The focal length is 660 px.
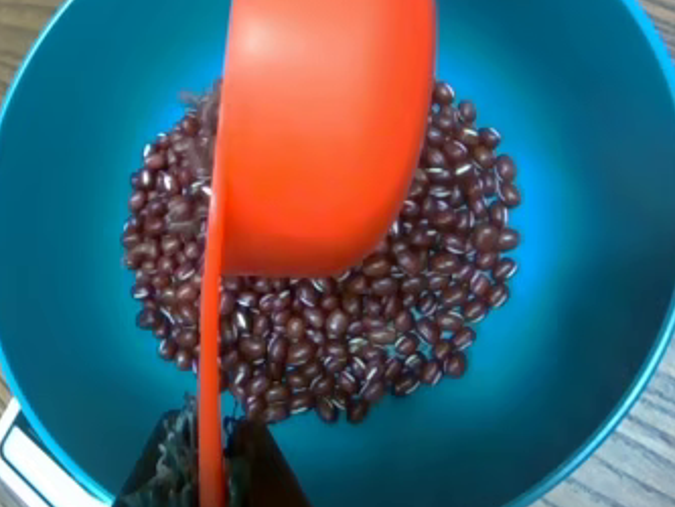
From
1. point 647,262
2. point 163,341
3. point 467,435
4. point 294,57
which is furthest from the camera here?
point 163,341

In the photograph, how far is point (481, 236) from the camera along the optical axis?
0.195 metres

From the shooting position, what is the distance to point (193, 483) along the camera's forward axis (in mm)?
71

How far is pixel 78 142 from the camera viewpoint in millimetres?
191

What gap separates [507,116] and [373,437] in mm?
99

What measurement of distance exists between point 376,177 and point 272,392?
115mm

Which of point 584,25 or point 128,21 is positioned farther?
point 128,21

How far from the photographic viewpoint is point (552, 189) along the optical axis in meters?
0.192

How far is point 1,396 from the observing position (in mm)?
258

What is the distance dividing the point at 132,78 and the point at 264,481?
162 mm

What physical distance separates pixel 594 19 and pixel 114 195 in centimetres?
14.4

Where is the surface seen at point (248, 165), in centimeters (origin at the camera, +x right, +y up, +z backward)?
(-1.3, 1.2, -9.1)

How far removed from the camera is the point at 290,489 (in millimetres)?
72

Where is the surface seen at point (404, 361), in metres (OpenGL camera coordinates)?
(0.018, -0.030, -0.195)

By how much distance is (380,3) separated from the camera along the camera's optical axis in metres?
0.092

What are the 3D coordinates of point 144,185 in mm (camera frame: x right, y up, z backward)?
(-64, 22, -210)

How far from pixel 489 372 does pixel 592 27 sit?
9.1cm

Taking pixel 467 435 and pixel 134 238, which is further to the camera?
pixel 134 238

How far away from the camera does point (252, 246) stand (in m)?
0.099

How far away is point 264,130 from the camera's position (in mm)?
90

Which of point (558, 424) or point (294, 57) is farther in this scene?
point (558, 424)

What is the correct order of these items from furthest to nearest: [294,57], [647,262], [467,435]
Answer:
[467,435] > [647,262] > [294,57]

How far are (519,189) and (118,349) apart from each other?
0.127 meters
